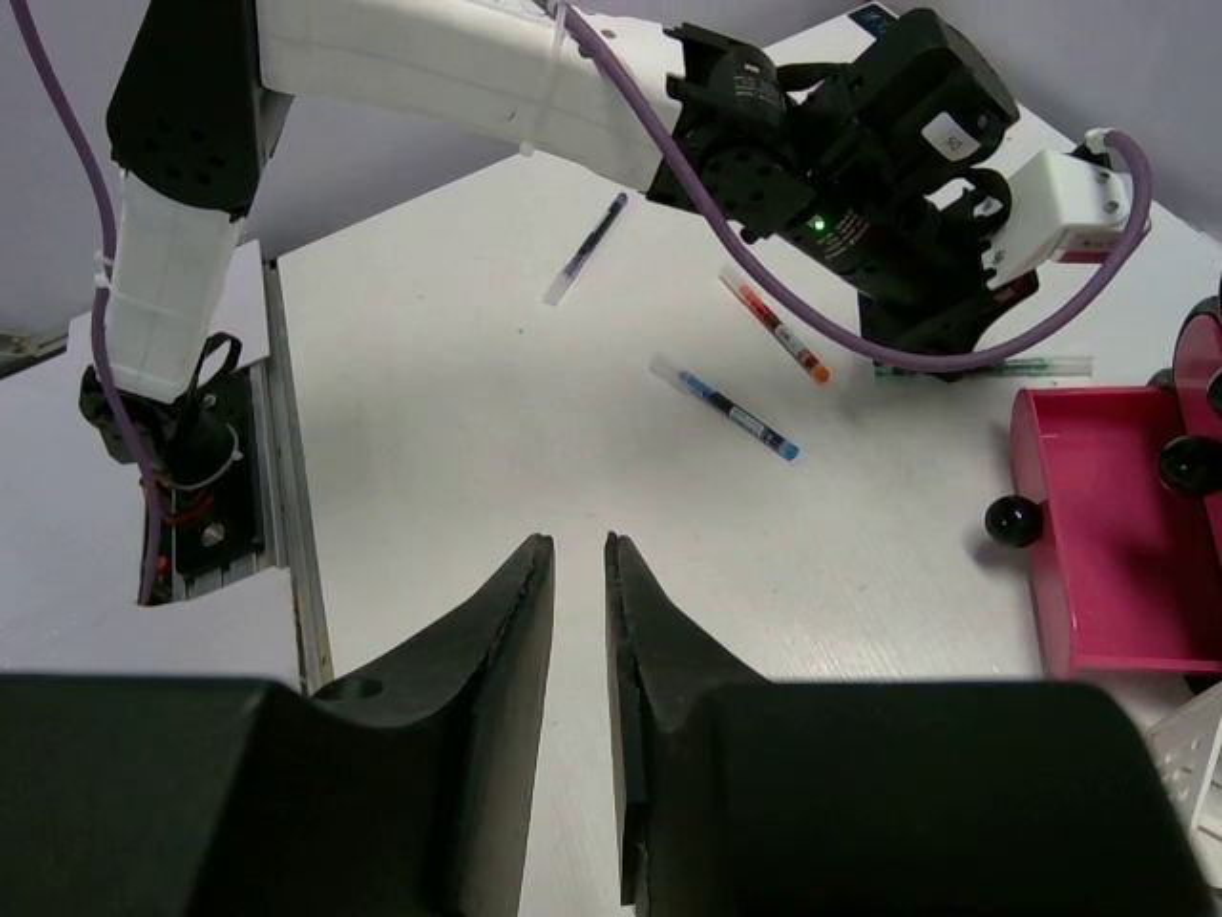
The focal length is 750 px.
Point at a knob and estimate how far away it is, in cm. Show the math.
Pixel: (1012, 520)
Edge pixels: (1013, 495), (1013, 545)
Size in pixels = 545 - 495 = 50 px
Actual size ≈ 2.8 cm
Depth = focal length * actual size / size in pixels = 750 * 2.8 / 50 = 42.0 cm
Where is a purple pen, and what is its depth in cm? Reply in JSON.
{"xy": [579, 258], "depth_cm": 67.8}
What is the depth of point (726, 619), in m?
0.471
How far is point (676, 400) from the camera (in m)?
0.570
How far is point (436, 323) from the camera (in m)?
0.677
